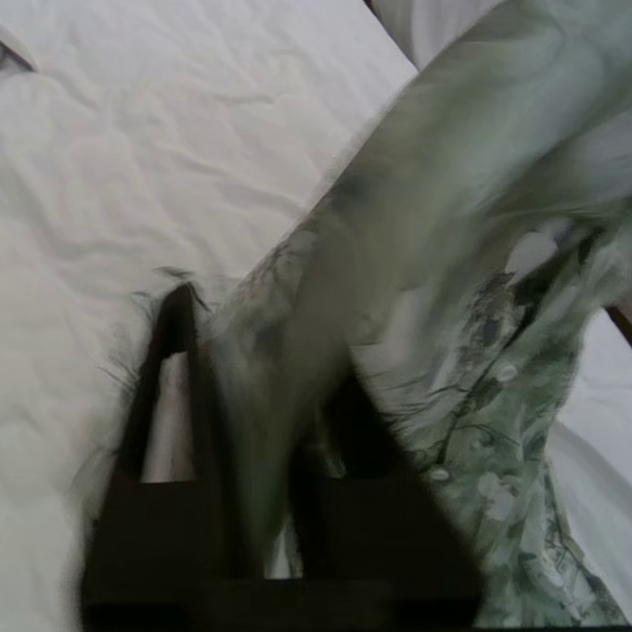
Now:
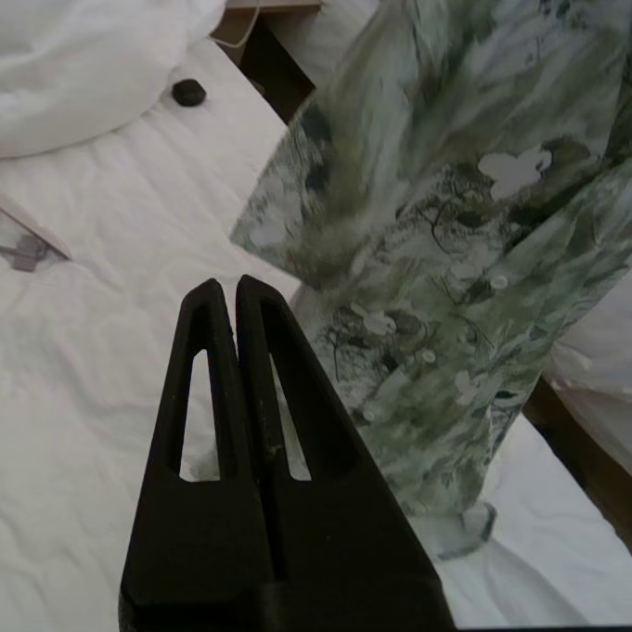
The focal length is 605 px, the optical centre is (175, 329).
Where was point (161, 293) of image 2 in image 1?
[146, 114]
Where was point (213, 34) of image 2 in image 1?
out of view
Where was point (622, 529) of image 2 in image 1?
out of view
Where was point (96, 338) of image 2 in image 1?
[65, 163]
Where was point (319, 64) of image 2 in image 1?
out of view
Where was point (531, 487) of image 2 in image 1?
[586, 354]
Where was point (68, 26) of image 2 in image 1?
out of view
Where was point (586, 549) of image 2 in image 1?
out of view
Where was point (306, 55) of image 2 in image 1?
out of view
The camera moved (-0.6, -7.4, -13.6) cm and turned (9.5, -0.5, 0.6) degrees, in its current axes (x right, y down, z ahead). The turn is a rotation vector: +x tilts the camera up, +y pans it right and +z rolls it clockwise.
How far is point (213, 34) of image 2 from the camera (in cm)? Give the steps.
Same point in image 1: out of view, so can't triangulate
Estimated depth ≈ 152.0 cm
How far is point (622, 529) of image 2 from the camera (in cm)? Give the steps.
Same point in image 1: out of view, so can't triangulate
Estimated depth ≈ 143.0 cm
